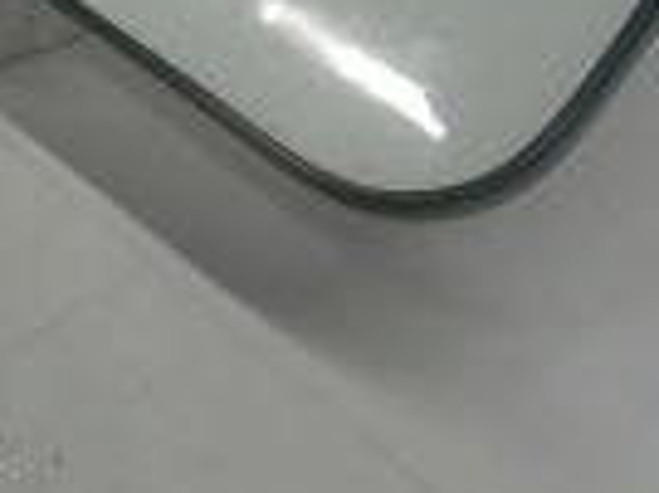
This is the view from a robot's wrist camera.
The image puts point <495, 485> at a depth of 0.175 m.
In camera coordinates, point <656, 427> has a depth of 0.190 m.
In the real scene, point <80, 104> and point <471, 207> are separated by 0.093 m, point to point.
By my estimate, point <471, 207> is 0.169 m from the camera.
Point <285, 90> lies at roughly 0.178 m from the camera.
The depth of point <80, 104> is 0.219 m.
